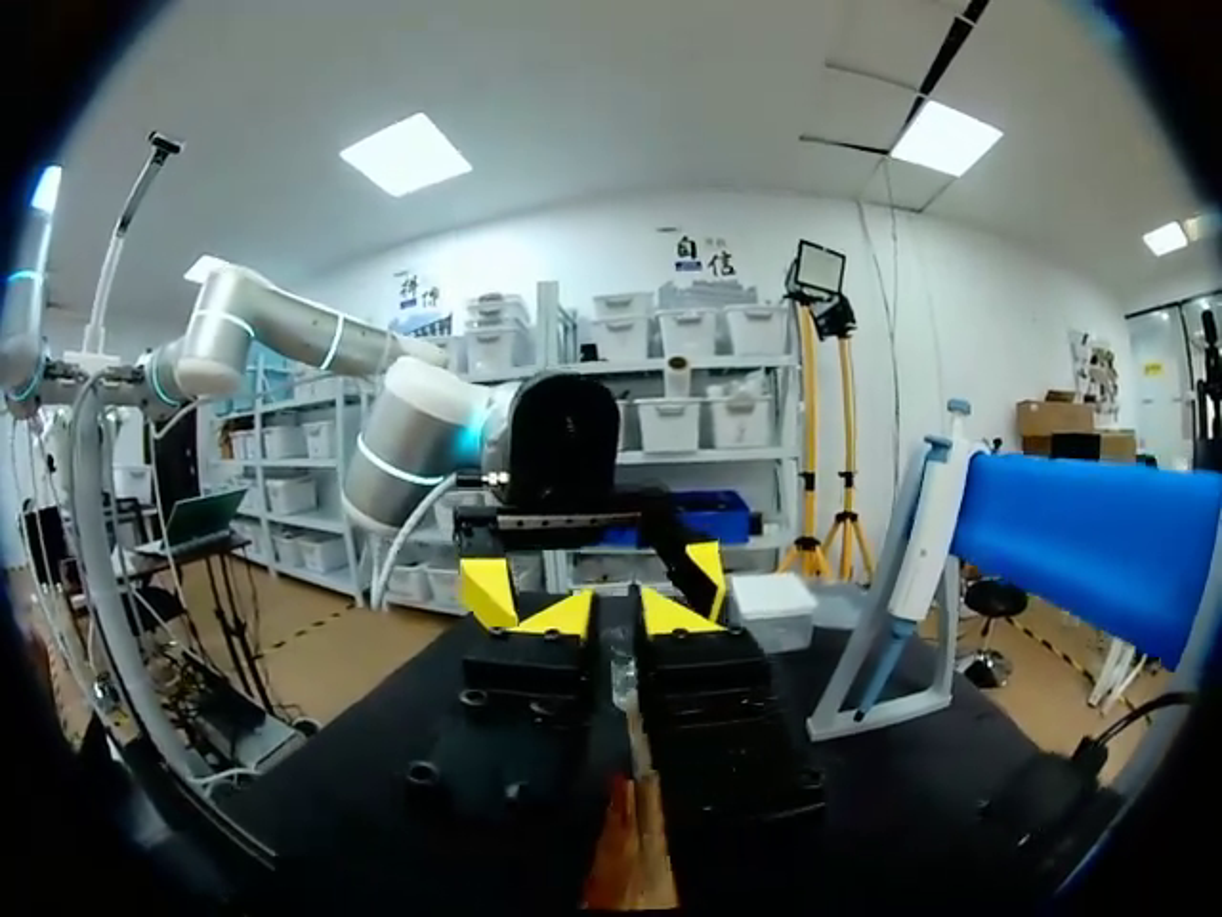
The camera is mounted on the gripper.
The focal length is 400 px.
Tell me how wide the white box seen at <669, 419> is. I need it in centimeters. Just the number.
24.8

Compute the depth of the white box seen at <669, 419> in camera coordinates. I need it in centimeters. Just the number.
171.5

